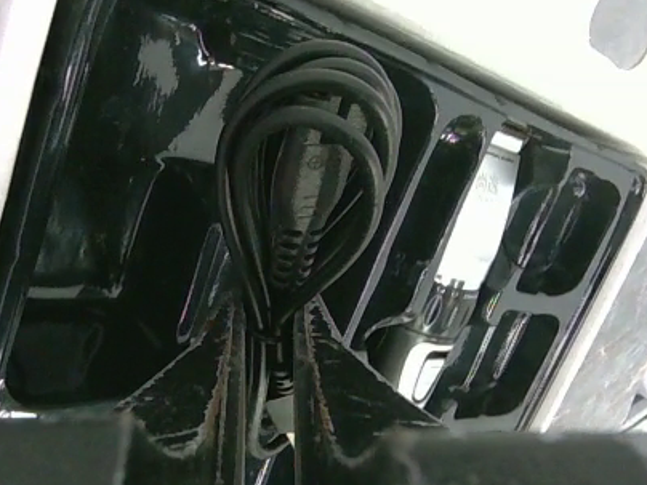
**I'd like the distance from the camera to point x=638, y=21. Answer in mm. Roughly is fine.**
201 millimeters

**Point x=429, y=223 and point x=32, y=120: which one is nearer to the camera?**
Point x=32, y=120

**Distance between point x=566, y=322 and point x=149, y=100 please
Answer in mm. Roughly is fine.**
208 millimeters

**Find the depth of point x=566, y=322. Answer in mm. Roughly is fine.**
283 millimeters

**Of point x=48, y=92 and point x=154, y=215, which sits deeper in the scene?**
Point x=154, y=215

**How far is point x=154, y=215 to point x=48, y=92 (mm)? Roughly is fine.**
74 millimeters

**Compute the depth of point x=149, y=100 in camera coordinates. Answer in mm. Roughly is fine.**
159 millimeters

